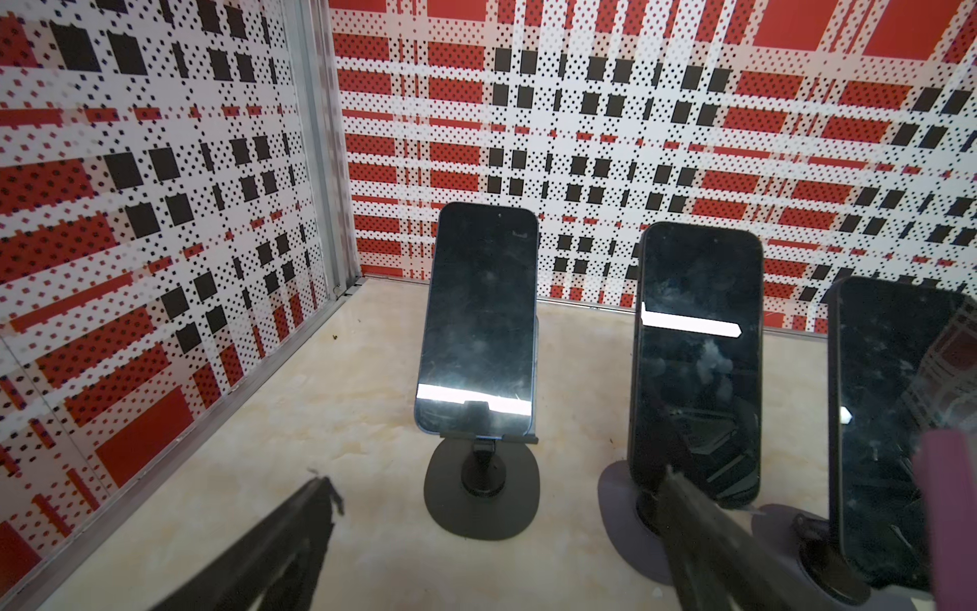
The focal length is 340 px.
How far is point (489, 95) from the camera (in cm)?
42.6
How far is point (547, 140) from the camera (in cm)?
44.5
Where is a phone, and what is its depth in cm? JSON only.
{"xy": [700, 278], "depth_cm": 20.4}
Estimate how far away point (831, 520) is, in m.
0.174
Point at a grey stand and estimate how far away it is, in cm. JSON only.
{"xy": [639, 546], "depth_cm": 22.2}
